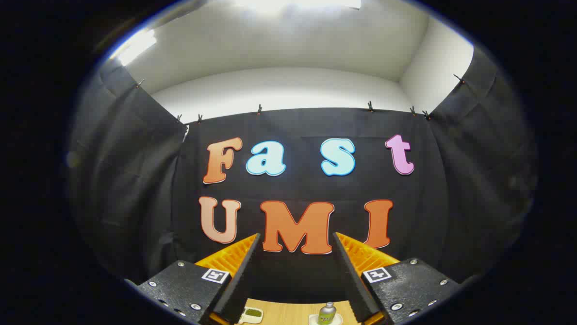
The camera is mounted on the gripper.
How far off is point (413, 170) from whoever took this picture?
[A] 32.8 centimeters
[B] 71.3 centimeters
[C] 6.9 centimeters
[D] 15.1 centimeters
[B]
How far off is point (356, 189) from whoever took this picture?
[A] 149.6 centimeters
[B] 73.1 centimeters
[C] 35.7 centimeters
[B]
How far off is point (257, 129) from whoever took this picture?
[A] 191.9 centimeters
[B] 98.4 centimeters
[B]
